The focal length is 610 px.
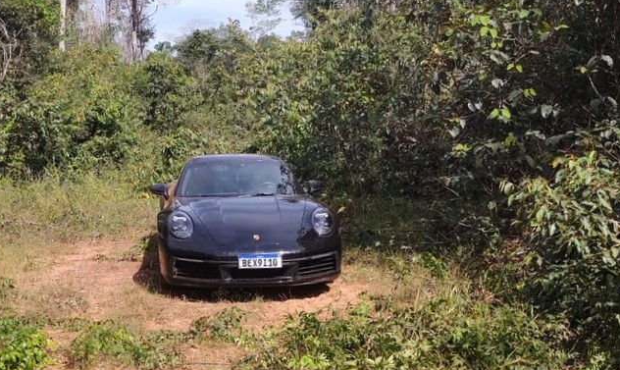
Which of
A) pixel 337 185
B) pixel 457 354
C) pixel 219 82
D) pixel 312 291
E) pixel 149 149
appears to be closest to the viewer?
pixel 457 354

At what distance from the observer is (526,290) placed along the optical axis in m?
4.57

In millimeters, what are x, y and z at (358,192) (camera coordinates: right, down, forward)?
(763, 126, 9740)

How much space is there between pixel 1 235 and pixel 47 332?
3.35m

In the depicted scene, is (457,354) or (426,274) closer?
(457,354)

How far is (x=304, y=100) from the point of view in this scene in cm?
1044

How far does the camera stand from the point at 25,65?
538 inches

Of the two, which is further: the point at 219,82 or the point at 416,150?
the point at 219,82

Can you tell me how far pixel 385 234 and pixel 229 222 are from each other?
2431 mm

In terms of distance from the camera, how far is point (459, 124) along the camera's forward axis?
18.7 feet

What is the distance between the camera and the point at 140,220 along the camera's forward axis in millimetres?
8424

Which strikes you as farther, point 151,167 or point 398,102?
point 151,167

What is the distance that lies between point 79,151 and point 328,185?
495 centimetres

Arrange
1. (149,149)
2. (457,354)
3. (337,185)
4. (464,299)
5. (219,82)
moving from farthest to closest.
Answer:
(219,82), (149,149), (337,185), (464,299), (457,354)

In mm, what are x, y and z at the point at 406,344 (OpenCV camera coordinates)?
(564, 942, 3613)

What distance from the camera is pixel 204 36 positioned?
27.2m

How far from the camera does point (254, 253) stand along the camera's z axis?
5024mm

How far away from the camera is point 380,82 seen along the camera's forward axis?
8741 millimetres

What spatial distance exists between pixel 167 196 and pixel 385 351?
11.5 feet

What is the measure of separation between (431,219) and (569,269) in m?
2.67

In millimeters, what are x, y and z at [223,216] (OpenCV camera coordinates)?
(-778, 280, 5362)

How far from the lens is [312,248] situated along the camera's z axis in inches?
208

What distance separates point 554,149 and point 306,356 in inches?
134
